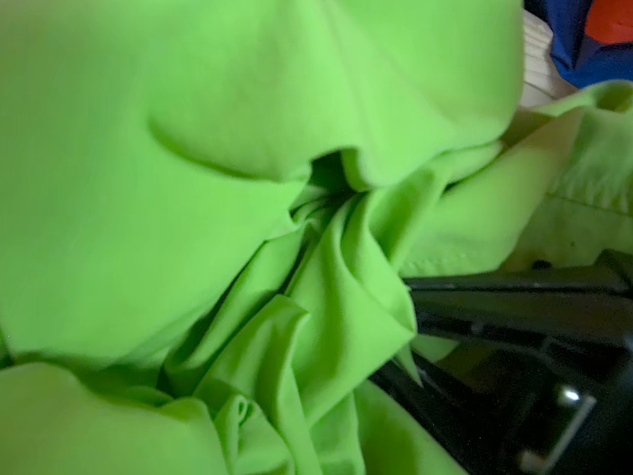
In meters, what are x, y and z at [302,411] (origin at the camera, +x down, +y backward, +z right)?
(0.040, -0.103, -0.004)

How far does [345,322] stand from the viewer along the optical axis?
0.357 ft

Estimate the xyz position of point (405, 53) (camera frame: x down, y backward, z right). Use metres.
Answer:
(-0.042, -0.118, 0.020)

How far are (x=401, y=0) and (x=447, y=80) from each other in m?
0.02

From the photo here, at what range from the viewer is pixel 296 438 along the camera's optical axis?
101 mm

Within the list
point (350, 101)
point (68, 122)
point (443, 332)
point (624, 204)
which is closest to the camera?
point (68, 122)

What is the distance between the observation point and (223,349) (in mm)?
103

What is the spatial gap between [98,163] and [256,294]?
0.05 metres

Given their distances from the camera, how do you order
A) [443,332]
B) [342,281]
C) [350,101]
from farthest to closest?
1. [443,332]
2. [342,281]
3. [350,101]

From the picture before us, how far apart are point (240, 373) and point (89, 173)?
57 mm

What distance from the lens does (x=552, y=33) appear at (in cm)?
50.6

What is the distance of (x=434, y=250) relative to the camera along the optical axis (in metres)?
0.14

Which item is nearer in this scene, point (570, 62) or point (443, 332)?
point (443, 332)

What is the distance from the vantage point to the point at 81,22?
6.3 cm

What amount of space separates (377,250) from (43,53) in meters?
0.08

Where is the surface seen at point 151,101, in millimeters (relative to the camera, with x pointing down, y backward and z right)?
(-22, -70, -28)

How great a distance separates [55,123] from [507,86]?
12.0 centimetres

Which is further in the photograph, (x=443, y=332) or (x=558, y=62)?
(x=558, y=62)

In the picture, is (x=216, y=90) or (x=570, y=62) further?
(x=570, y=62)

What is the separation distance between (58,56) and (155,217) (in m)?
0.03

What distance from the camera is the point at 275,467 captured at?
0.317 ft

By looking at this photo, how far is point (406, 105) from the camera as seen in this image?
0.11 meters

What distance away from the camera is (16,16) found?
5.9cm
